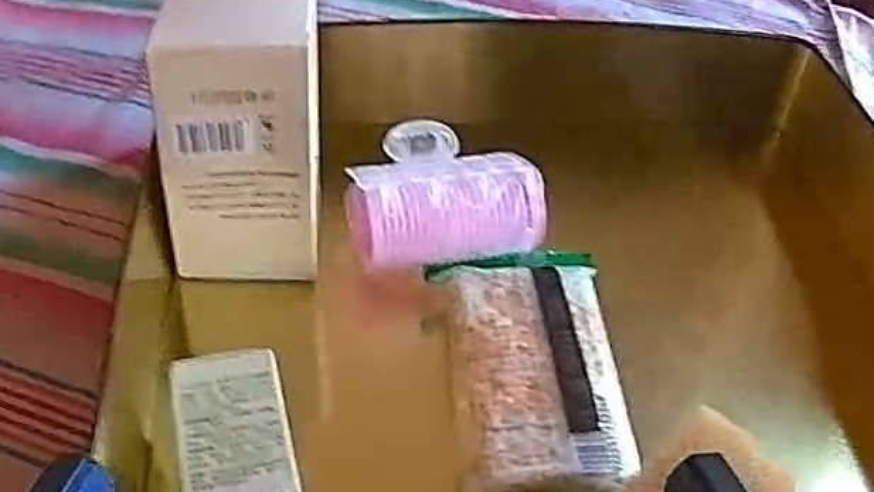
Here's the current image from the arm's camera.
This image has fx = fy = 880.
> If you tore the picture into two strips with a vertical tear separating the snack bar from the green packet at (240,461), which strip would the green packet at (240,461) be on, the left or right strip?
left
> Would a right-to-left scan of this photo reach the green packet at (240,461) before the pink hair roller?
no
> Reading the image from its top edge downward, does the pink hair roller come after the snack bar?
no
